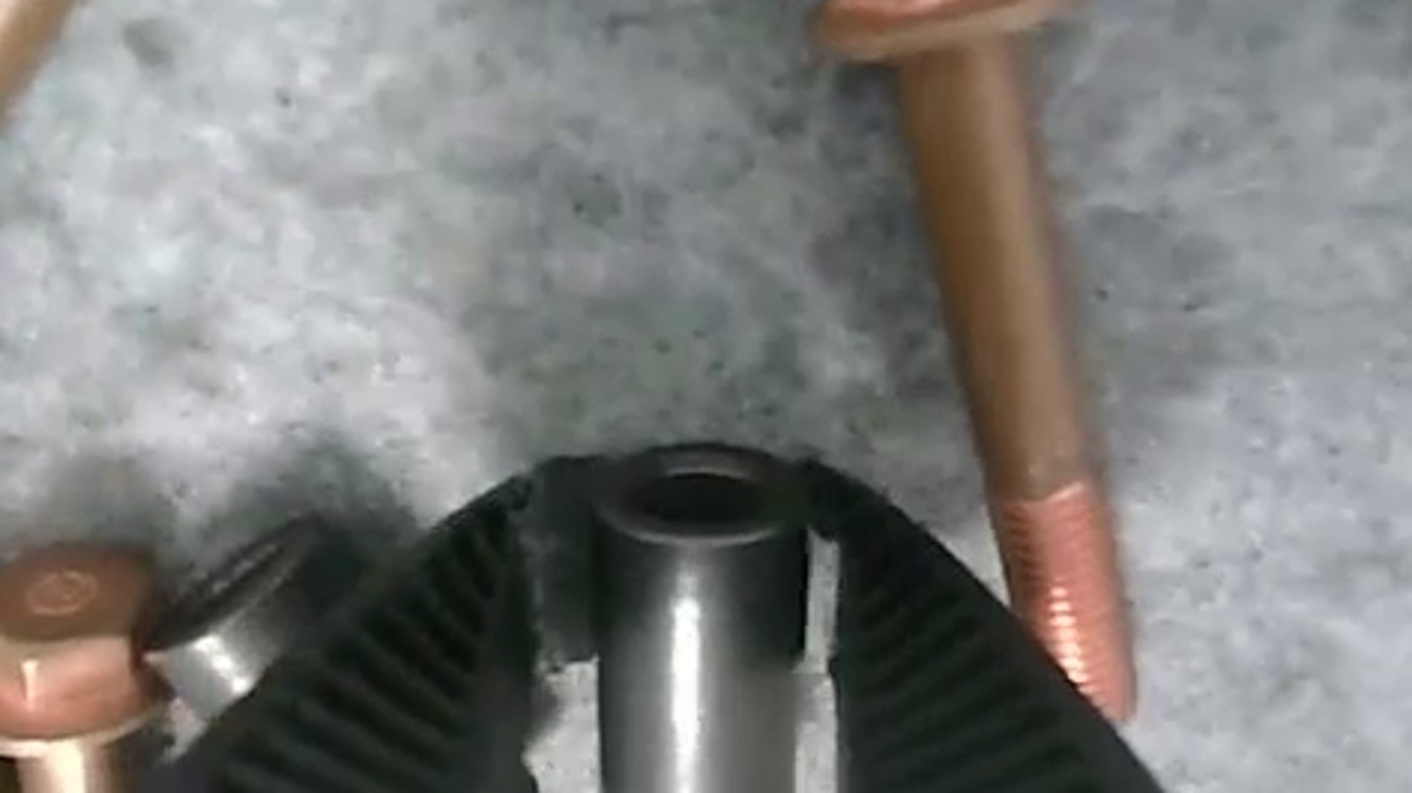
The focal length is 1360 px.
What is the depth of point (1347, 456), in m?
0.111
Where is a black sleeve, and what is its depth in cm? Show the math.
Position in the image: (698, 722)
Edge pixels: (599, 665), (800, 665)
Apparent span = 800 - 599 = 201 px
Actual span ≈ 1.6 cm
Distance from the camera = focal length · actual span / apparent span = 1360 · 1.6 / 201 = 10.8 cm
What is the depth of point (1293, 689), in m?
0.120
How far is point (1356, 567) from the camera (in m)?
0.115
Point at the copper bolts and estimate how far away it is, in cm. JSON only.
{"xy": [982, 261], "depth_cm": 9.8}
